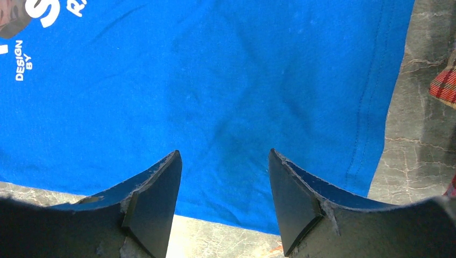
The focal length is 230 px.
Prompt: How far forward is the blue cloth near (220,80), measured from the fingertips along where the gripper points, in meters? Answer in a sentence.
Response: The forward distance from the fingertips along the approach axis to the blue cloth near (220,80) is 0.064 m.

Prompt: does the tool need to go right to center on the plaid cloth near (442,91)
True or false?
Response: True

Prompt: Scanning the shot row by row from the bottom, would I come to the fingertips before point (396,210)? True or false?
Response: False.

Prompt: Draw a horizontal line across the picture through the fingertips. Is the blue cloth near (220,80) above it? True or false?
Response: True.

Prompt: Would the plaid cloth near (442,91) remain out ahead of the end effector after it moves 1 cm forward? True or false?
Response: True

